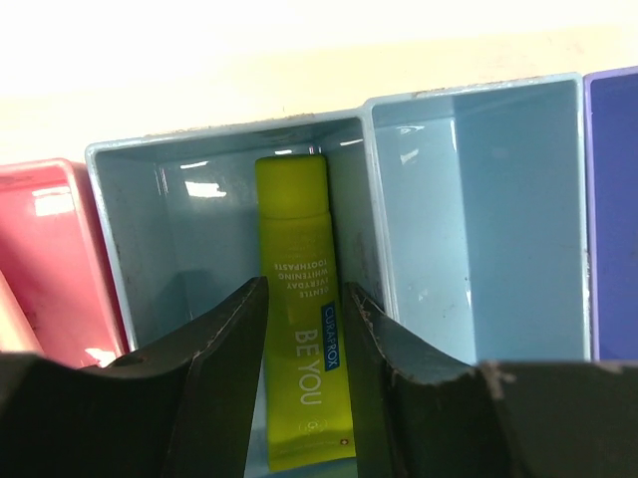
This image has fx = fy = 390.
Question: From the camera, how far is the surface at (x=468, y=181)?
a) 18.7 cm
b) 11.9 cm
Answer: a) 18.7 cm

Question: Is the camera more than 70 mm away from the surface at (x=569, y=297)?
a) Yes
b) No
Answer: a) Yes

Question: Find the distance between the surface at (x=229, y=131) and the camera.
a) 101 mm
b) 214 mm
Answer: a) 101 mm

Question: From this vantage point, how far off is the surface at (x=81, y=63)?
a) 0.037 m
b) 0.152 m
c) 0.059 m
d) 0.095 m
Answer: b) 0.152 m

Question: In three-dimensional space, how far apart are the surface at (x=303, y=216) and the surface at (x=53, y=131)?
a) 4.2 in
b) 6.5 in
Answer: a) 4.2 in

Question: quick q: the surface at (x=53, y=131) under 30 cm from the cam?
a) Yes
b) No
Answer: a) Yes

